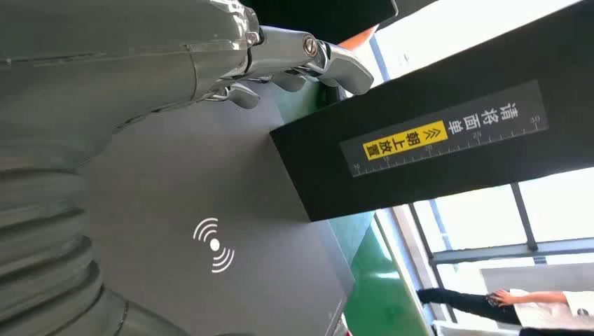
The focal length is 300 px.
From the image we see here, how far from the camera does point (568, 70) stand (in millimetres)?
261

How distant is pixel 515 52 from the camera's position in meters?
0.27

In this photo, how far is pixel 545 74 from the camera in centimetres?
26.8

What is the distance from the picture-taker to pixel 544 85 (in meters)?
0.27

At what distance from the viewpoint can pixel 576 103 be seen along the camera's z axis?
265mm

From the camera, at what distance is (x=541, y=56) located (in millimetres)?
266

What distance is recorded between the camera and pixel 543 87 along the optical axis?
0.27m

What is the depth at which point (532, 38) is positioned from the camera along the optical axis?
265mm
